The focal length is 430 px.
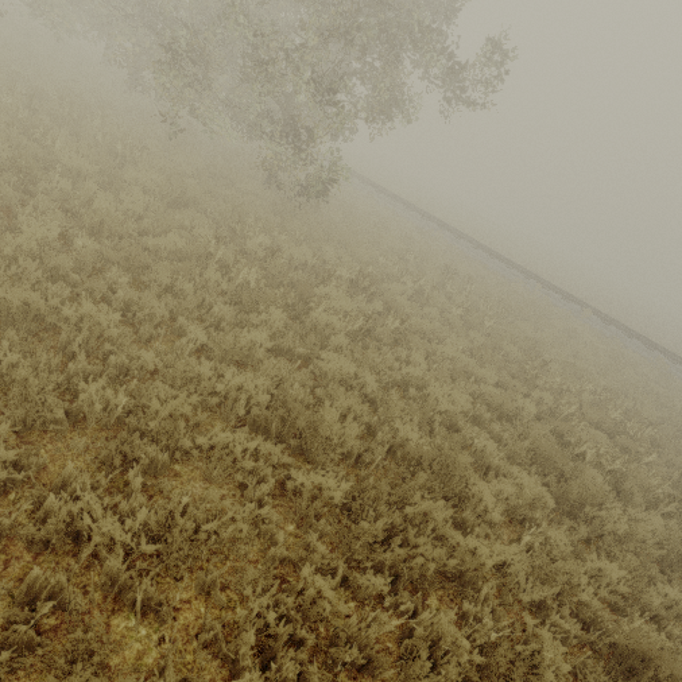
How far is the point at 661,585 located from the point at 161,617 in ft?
20.9

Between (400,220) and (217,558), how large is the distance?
823 inches

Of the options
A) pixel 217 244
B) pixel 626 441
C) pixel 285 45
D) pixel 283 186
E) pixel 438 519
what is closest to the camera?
pixel 438 519

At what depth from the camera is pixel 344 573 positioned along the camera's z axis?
412cm

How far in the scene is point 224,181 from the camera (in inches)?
523

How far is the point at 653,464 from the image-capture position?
9671 millimetres

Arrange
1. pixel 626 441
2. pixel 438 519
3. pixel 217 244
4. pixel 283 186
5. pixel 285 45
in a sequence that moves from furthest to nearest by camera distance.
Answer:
1. pixel 283 186
2. pixel 285 45
3. pixel 626 441
4. pixel 217 244
5. pixel 438 519

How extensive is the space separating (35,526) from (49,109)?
12.7 metres

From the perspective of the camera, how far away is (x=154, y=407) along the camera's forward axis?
13.6 ft

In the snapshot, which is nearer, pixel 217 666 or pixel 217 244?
pixel 217 666

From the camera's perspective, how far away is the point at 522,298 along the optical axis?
18.6 meters

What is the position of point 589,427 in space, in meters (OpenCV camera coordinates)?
(5.08, 1.78, 9.09)

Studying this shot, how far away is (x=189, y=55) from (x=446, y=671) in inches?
573

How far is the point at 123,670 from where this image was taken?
9.26ft

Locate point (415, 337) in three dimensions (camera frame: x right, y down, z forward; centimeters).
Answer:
(151, -7, 888)

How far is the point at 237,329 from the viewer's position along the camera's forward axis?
6582 millimetres

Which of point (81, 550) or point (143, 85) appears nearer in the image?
point (81, 550)

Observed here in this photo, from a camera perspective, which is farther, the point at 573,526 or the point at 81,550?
the point at 573,526

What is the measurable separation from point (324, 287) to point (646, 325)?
31.4 metres

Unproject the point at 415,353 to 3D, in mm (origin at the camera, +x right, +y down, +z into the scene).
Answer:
(1431, 243, 8434)

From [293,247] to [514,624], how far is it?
7.98 m
